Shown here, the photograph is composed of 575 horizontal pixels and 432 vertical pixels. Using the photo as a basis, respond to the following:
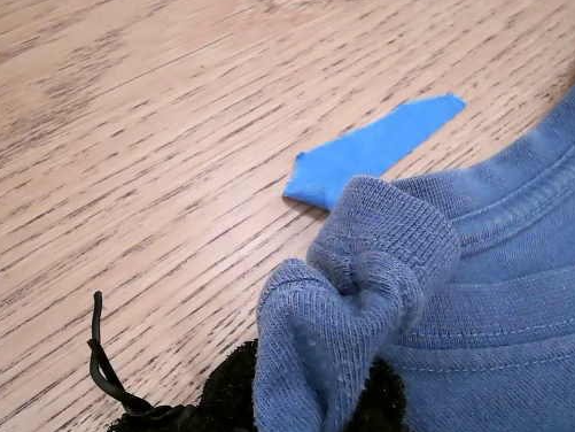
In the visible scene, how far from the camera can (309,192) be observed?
118mm

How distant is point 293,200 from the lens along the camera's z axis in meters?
0.12

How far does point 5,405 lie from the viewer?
96mm

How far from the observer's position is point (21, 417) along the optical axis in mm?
94

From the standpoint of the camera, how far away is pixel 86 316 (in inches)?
4.11

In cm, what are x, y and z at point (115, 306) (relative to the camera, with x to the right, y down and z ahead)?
(-4.4, 2.3, 10.5)

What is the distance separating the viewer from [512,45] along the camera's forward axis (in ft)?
0.49

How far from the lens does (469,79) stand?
14.1cm

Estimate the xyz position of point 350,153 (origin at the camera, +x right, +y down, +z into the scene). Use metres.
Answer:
(0.020, -0.020, 0.126)

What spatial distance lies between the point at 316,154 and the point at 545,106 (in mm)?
83

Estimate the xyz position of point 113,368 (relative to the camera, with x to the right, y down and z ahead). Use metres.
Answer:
(-0.042, 0.037, 0.098)

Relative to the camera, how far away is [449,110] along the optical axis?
13.4 cm

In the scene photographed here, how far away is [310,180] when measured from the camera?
4.75 inches
